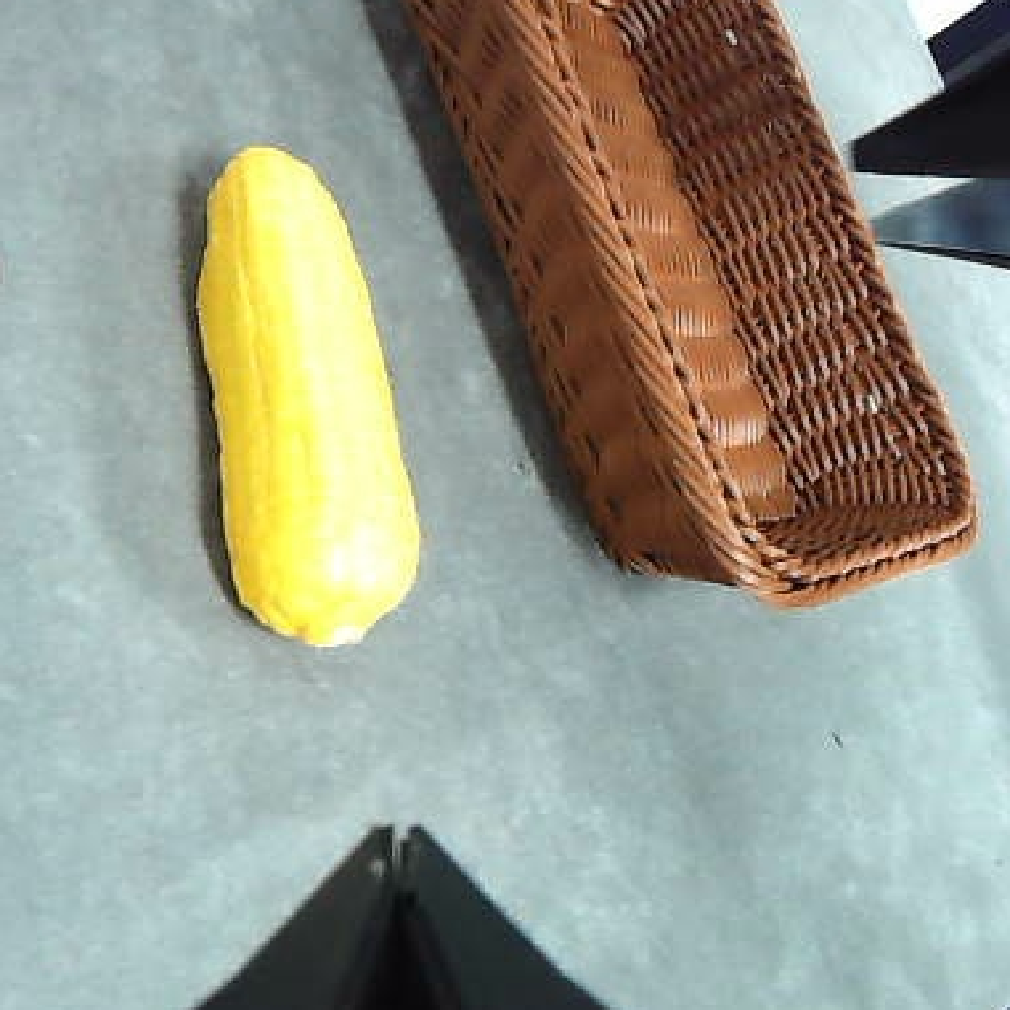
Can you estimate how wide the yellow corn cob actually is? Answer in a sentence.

The yellow corn cob has a width of 43mm.

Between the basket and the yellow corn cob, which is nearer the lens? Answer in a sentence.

Between the yellow corn cob and the basket, the one more in the foreground is the yellow corn cob.

